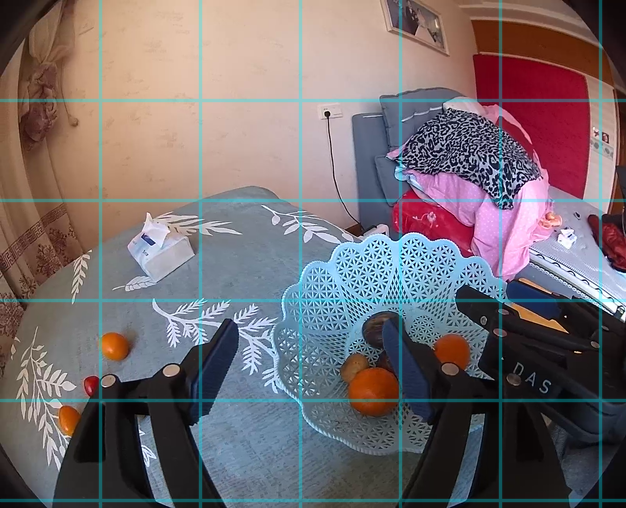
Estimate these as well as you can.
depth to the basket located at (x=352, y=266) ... 260 millimeters
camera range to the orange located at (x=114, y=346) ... 208 millimeters
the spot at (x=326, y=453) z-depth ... 141 millimeters
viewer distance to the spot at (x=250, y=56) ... 880 millimeters
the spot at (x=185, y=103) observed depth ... 842 millimeters
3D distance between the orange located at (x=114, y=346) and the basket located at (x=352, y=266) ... 309 millimeters
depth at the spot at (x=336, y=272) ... 255 millimeters
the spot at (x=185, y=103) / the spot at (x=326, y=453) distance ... 1268 millimeters
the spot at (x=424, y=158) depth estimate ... 1224 millimeters
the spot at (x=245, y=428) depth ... 163 millimeters
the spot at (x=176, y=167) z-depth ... 956 millimeters
